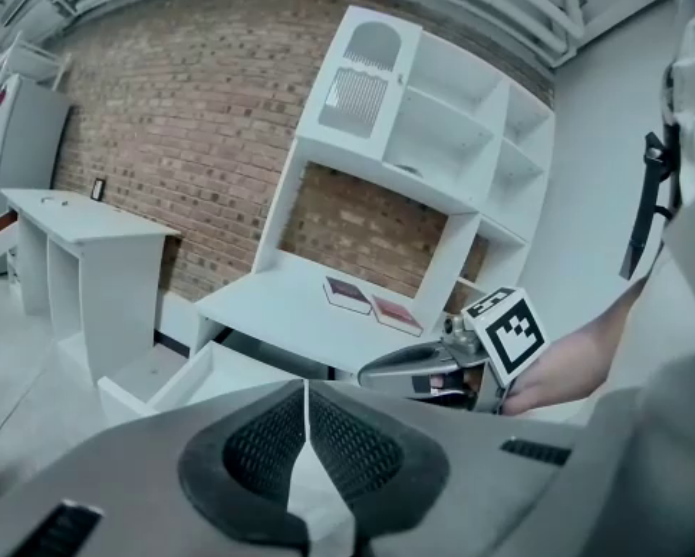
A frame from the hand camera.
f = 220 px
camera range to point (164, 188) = 34.7 in
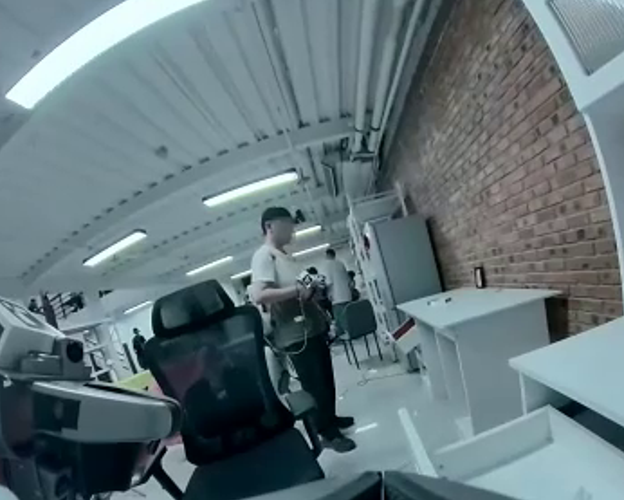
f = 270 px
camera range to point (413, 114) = 91.1 in
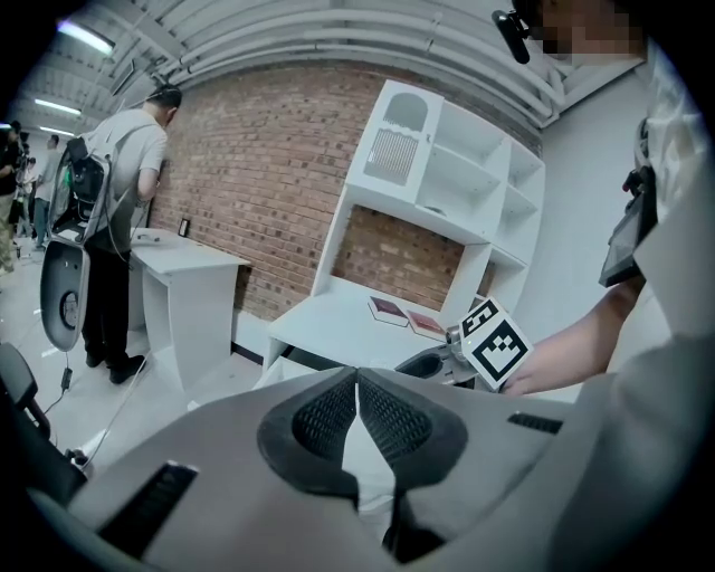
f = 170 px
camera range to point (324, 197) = 37.4 in
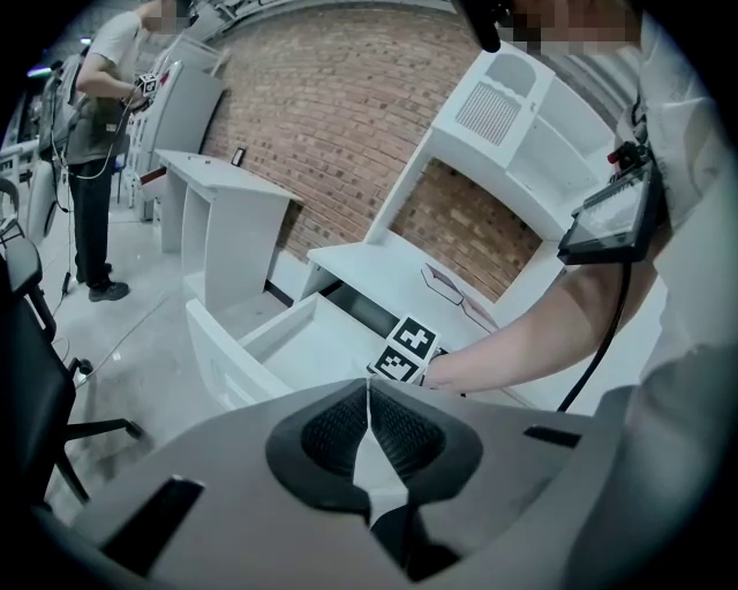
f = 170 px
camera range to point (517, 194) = 19.9 in
